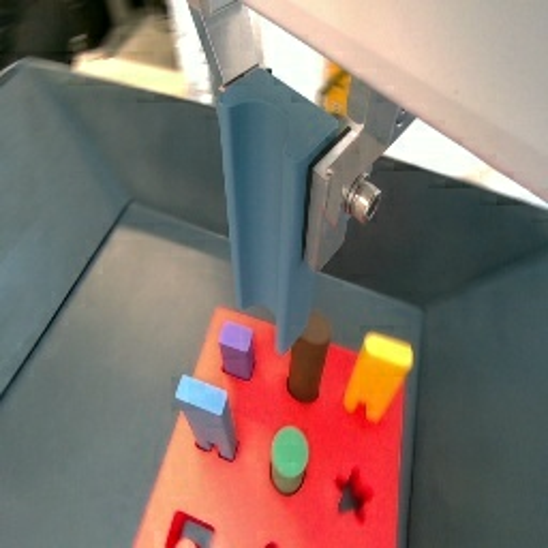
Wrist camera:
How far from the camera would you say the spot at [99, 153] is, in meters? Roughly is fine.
0.53 m
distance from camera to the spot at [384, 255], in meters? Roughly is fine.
0.45 m
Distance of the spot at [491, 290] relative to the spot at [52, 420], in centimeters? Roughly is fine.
55 cm
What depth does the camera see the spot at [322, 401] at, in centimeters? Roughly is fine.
36 cm
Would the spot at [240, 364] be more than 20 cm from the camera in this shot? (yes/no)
yes
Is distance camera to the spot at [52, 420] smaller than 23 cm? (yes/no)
no
